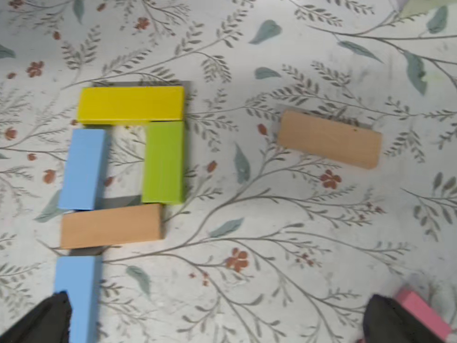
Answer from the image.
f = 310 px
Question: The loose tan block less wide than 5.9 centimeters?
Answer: yes

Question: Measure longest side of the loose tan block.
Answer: Taking its longest dimension, the loose tan block measures about 7.7 centimeters.

